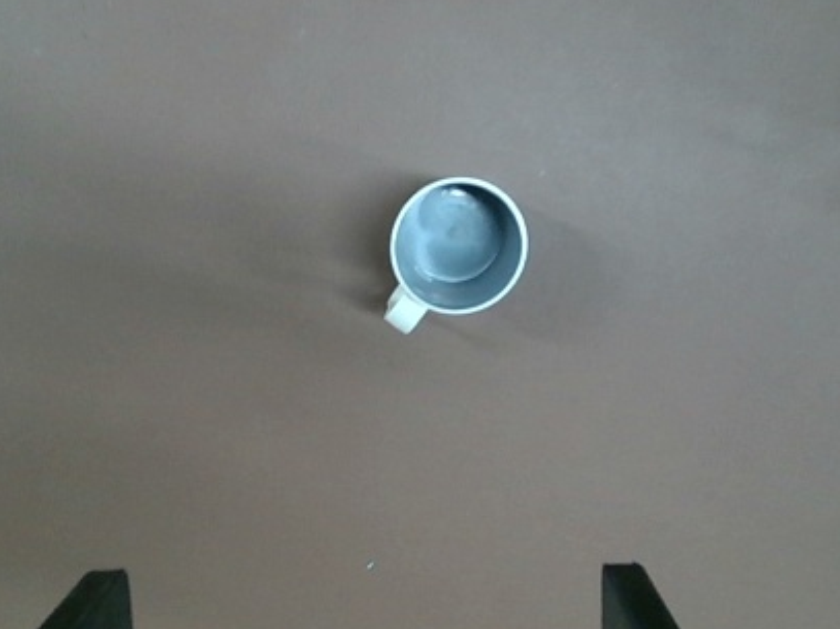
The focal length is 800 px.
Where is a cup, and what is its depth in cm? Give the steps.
Pixel: (461, 232)
Endpoints: (457, 178), (457, 314)
Apparent size = 314 - 178 = 136 px
Physical size: about 9.7 cm
Depth = focal length * physical size / apparent size = 800 * 9.7 / 136 = 57.1 cm
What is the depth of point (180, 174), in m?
0.569
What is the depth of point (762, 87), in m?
0.555
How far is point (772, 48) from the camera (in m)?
0.550
